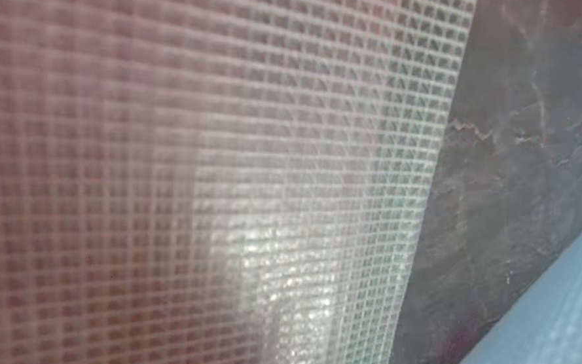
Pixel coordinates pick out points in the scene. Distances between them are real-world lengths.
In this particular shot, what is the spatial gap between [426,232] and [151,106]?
0.07m

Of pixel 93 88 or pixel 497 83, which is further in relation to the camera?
pixel 497 83

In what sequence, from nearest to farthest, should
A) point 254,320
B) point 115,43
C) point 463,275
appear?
1. point 115,43
2. point 254,320
3. point 463,275

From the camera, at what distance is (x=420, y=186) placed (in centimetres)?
10.6

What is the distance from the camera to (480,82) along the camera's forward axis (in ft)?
0.35

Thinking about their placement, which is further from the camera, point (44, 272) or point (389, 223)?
point (389, 223)

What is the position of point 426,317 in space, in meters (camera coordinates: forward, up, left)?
(0.124, -0.038, -0.041)

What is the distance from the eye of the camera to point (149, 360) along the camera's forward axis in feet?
0.28

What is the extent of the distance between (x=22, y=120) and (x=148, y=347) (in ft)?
0.14

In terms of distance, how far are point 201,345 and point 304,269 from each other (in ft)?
0.08

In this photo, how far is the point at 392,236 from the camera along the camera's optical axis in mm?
106

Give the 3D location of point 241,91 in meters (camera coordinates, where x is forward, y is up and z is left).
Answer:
(0.079, 0.013, 0.007)

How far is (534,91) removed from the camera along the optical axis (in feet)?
0.39

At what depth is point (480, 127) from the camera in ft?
0.36

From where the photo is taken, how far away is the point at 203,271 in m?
0.09

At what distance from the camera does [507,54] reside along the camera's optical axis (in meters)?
0.11

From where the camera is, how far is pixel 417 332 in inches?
4.86

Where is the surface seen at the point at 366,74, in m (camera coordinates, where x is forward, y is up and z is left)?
(0.090, 0.019, -0.016)

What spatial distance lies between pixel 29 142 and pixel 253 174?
0.03 meters

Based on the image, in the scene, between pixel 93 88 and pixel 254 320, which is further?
pixel 254 320

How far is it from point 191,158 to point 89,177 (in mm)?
15

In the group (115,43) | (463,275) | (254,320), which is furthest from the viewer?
(463,275)
